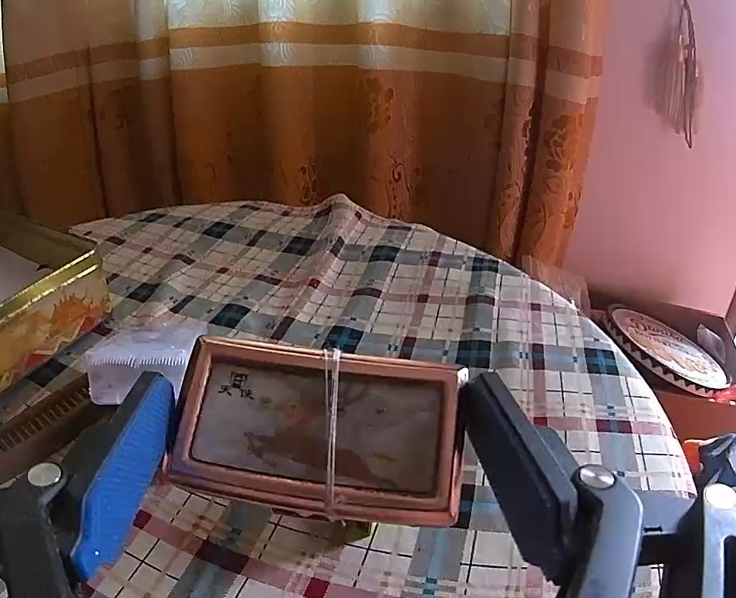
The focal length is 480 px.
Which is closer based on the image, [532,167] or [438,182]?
[532,167]

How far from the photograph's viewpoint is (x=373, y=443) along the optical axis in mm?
109

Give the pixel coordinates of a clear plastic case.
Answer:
[137, 358]

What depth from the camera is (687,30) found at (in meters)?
0.555

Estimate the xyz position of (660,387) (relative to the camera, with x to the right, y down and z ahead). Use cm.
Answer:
(41.3, 13.3, 57.0)

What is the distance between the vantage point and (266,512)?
0.615 feet

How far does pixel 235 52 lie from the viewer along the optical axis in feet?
2.035

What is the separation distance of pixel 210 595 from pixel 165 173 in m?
0.695

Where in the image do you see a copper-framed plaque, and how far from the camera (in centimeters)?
(320,428), 11.0 centimeters

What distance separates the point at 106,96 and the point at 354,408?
2.587ft

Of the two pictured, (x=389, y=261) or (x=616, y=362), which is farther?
(x=389, y=261)

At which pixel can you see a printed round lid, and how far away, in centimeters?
(666,347), 64.7 centimeters

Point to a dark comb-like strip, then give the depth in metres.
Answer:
[42, 415], 0.200 metres

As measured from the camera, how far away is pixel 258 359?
11.8cm

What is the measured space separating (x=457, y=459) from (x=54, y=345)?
261 mm

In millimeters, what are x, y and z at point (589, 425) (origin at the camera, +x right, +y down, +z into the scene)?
(115, 67, 220)

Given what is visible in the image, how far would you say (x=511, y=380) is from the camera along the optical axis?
0.256m

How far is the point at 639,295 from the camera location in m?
0.810

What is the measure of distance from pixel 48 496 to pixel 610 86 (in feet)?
2.702

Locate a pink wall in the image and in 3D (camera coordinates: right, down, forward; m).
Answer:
[660, 107], at (0.500, -0.301, 0.638)

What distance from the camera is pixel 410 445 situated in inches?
4.27

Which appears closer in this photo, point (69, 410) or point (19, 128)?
point (69, 410)
